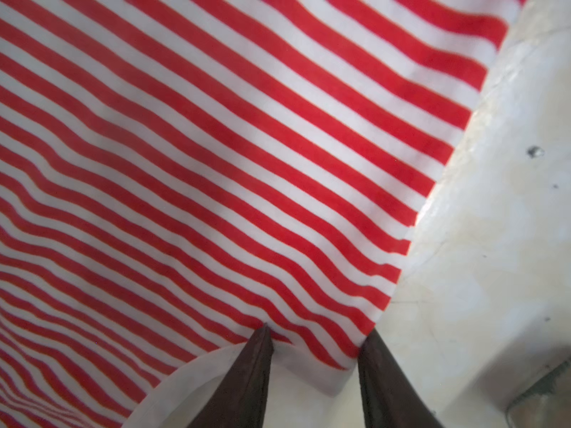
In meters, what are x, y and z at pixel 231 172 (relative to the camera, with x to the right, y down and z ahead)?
(-0.018, -0.013, 0.083)

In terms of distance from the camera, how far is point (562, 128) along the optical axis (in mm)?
63

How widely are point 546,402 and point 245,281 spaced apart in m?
0.121

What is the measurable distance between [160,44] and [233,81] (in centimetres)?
2.4

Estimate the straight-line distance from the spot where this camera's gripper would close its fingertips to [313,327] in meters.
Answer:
0.008

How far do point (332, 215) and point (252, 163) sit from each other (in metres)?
0.031

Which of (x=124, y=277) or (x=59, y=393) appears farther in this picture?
(x=59, y=393)

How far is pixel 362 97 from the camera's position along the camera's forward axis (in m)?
0.068

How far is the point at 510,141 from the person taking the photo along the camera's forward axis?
66 mm

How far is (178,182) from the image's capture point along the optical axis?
0.288 ft

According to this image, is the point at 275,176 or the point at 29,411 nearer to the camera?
the point at 275,176

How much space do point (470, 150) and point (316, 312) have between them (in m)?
0.074

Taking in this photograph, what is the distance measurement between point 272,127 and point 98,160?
6.4 centimetres

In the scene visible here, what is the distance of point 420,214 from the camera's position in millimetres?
77

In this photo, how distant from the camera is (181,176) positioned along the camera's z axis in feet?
0.286

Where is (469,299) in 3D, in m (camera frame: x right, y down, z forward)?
(0.068, 0.029, 0.082)

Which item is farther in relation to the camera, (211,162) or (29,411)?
(29,411)

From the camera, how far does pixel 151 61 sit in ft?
0.255

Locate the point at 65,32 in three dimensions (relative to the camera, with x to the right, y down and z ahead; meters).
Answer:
(-0.067, -0.052, 0.080)

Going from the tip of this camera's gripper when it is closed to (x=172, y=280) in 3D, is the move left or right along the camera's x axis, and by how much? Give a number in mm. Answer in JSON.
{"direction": "left", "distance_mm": 53}

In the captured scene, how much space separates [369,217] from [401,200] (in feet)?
0.037

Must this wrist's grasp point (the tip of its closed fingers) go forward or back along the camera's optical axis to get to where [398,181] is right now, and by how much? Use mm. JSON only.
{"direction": "back", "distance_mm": 22}

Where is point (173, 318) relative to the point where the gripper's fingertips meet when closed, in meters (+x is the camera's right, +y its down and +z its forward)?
(-0.055, -0.009, 0.010)

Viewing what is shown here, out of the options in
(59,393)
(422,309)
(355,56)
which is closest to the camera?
(355,56)

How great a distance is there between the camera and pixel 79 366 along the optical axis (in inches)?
4.76

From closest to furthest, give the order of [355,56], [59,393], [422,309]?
1. [355,56]
2. [422,309]
3. [59,393]

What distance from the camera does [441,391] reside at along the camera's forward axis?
0.313ft
